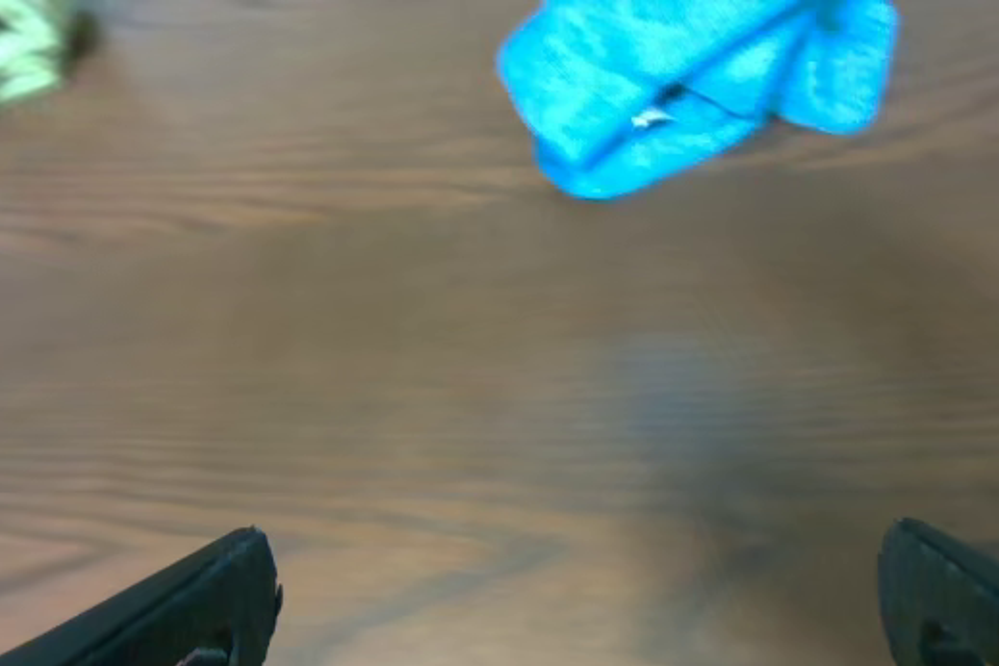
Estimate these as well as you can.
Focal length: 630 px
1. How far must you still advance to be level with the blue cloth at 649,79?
About 24.8 cm along the axis.
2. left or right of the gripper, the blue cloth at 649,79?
right
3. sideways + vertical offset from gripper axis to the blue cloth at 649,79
Go 3.9 cm right and 6.3 cm up.
